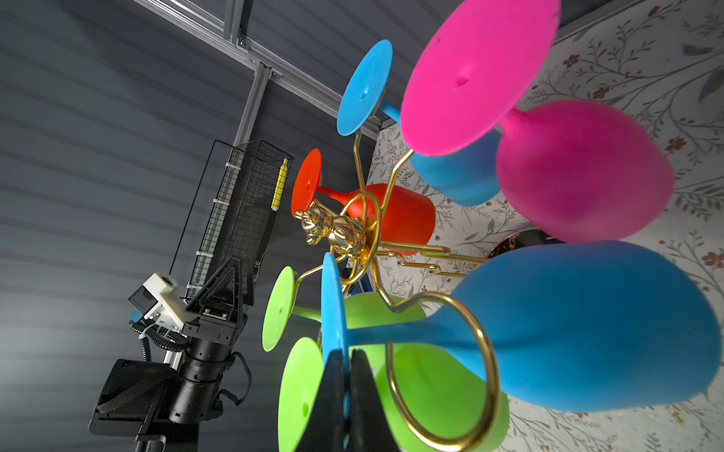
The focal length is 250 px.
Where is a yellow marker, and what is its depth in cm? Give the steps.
Position in the image: (285, 168)
Opposite edges: (273, 210), (287, 159)
Size in pixels = sqrt((287 - 273)**2 + (210 - 159)**2) = 53 px
True size ~ 11.7 cm
Depth = focal length * true size / size in pixels = 250 * 11.7 / 53 = 55.2 cm
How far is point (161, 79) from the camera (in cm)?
58.6
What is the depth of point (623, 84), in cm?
31.3
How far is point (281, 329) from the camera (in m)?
0.228
